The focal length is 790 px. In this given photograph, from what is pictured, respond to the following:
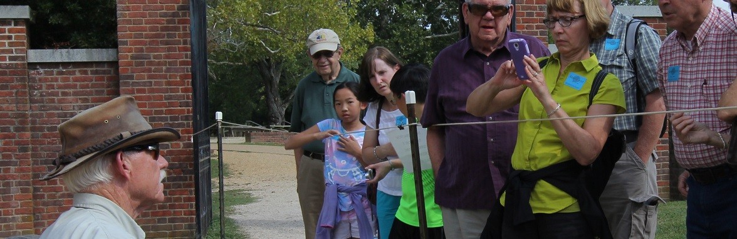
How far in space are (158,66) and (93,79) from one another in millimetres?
794

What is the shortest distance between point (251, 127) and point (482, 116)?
398cm

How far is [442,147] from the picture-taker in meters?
4.03

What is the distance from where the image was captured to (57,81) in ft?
27.5

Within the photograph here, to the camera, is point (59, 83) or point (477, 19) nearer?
point (477, 19)

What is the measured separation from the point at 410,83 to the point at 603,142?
62.8 inches

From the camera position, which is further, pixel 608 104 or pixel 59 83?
pixel 59 83

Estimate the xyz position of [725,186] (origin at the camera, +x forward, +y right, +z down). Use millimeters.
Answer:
(3205, 1456, 274)

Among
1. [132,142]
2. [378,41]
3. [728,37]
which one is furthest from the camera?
[378,41]

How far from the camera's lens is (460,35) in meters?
5.41

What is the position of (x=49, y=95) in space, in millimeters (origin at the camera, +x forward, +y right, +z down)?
(8367, -3400, -260)

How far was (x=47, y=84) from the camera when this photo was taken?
8375mm

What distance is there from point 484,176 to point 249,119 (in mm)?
49237

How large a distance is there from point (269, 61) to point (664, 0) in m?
38.8

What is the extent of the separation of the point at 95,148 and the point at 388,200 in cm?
248

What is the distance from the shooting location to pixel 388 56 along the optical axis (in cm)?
499

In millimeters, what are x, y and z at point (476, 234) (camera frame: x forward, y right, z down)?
(3730, 513, 544)

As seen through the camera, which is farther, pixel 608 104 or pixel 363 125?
pixel 363 125

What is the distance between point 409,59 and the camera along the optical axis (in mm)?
33594

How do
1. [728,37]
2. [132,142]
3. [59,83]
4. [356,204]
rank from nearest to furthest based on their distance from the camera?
[132,142] < [728,37] < [356,204] < [59,83]

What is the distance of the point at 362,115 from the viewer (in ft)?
22.2

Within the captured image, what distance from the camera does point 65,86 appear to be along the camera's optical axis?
27.5ft

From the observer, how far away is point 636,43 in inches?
146
